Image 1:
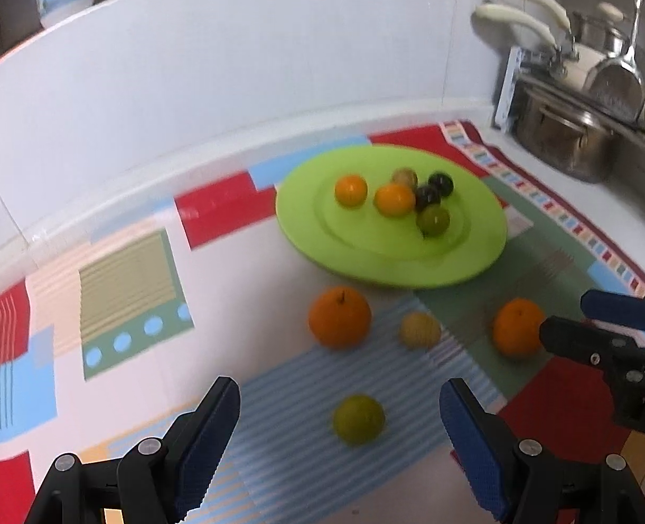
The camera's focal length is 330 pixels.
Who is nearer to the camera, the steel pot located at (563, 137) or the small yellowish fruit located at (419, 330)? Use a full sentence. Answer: Comparing the steel pot located at (563, 137) and the small yellowish fruit located at (419, 330), the smaller distance from the camera belongs to the small yellowish fruit.
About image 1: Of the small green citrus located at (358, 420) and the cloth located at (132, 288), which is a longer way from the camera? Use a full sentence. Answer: Ranking the small green citrus located at (358, 420) and the cloth located at (132, 288) by depth, the farther comes out as the cloth.
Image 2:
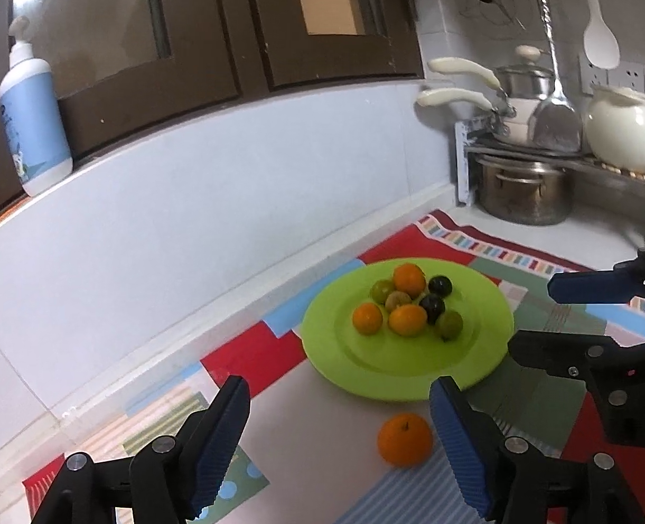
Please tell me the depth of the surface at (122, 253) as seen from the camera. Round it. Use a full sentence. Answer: From where the picture was taken, the surface at (122, 253) is about 26 centimetres away.
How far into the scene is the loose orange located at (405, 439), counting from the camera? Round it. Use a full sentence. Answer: The distance between the lens and the loose orange located at (405, 439) is 19 centimetres.
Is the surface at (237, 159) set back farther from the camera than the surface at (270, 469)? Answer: yes
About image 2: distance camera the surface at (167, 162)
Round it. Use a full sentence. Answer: The surface at (167, 162) has a depth from the camera of 27 centimetres.
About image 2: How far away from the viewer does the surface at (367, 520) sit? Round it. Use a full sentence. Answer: The photo places the surface at (367, 520) at a depth of 16 centimetres.
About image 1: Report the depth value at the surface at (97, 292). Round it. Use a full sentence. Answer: The distance between the lens and the surface at (97, 292) is 25 centimetres.
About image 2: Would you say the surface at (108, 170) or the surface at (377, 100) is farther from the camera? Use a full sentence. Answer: Checking the surface at (108, 170) against the surface at (377, 100), the farther from the camera turns out to be the surface at (377, 100).
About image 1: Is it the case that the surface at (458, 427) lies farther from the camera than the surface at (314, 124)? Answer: no
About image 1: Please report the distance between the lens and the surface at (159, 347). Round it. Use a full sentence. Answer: The surface at (159, 347) has a depth from the camera of 21 centimetres.
